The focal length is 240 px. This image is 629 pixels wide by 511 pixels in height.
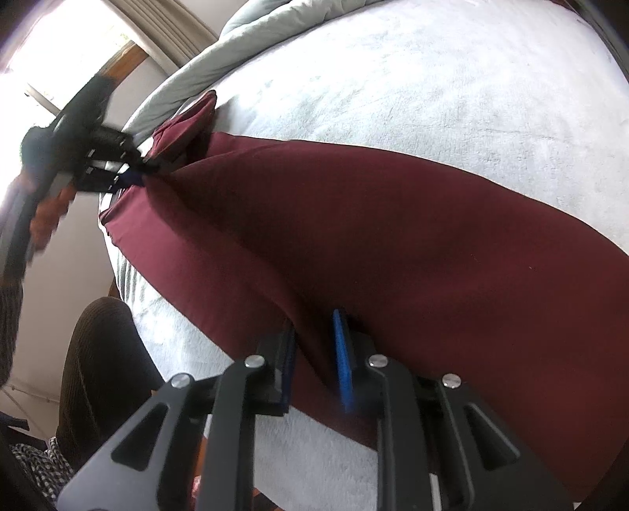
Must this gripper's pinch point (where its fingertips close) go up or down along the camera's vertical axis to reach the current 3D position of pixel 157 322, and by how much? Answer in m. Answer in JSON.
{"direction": "down", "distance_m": 0.046}

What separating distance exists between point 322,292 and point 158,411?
4.53 inches

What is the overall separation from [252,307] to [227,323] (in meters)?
0.02

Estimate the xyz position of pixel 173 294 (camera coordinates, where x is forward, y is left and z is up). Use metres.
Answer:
(0.189, 0.130, -0.032)

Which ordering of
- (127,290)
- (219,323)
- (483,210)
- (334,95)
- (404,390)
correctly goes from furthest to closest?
1. (127,290)
2. (334,95)
3. (219,323)
4. (483,210)
5. (404,390)

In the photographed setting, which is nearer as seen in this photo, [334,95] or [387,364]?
[387,364]

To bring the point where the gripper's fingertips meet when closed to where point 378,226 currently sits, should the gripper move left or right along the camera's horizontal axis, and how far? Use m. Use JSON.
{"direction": "right", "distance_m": 0.037}

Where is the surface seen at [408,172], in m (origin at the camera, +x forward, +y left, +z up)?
(0.141, -0.059, 0.055)

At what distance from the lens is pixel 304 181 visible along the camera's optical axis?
16.9cm

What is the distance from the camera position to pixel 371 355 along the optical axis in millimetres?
83

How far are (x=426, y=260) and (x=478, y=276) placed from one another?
0.03m

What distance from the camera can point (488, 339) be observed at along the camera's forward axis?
0.10 meters

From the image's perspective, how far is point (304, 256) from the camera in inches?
6.22

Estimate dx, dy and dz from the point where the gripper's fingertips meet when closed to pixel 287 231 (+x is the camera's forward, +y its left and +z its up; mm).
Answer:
(36, 22, 55)

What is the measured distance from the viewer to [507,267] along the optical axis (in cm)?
11.1

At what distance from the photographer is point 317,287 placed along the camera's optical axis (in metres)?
0.15

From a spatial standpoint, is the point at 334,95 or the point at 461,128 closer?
the point at 461,128

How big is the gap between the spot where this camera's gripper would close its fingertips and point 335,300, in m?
0.02

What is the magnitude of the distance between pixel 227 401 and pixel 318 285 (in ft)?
0.33

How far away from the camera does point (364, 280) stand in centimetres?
14.4

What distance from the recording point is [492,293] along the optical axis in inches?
4.36

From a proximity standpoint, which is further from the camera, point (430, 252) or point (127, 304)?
point (127, 304)

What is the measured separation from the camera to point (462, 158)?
0.15 metres

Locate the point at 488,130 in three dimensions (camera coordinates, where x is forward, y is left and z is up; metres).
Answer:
(0.149, -0.150, 0.112)

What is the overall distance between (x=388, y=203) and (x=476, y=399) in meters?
0.12

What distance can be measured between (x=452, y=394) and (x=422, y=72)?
13.16 inches

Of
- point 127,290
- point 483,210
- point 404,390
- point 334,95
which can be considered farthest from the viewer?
point 127,290
